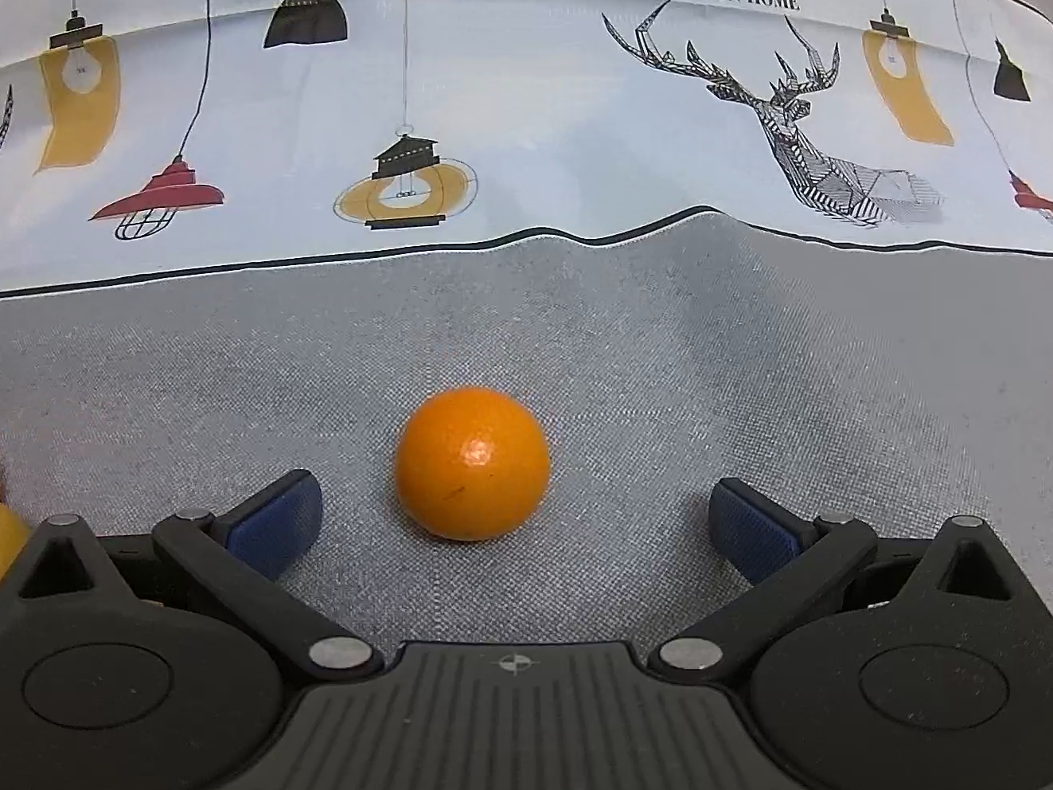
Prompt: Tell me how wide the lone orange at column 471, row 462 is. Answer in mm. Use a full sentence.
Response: The real width of the lone orange at column 471, row 462 is roughly 37 millimetres.

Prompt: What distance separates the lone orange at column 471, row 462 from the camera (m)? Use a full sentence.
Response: Along the camera's viewing axis, the lone orange at column 471, row 462 is 0.132 metres out.

